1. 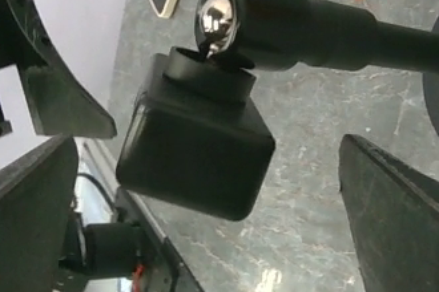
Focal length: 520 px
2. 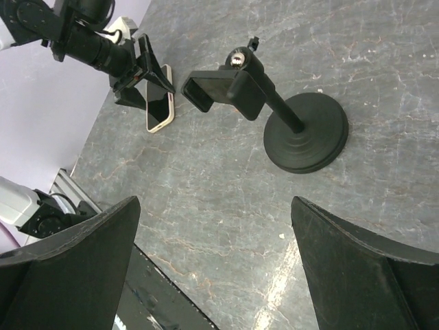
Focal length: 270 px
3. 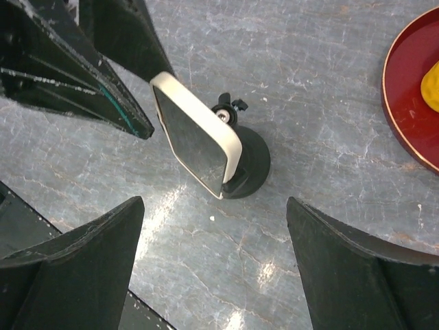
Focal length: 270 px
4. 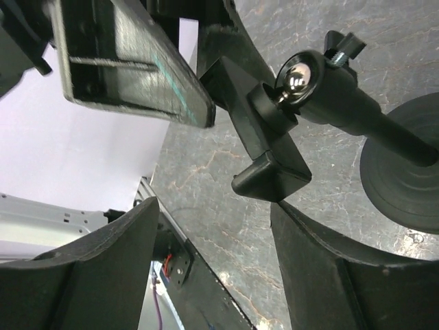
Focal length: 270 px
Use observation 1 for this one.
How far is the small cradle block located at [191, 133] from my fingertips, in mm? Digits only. 24
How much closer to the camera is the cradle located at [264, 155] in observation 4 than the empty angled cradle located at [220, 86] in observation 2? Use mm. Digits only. 111
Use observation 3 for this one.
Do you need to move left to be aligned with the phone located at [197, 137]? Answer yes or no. Yes.
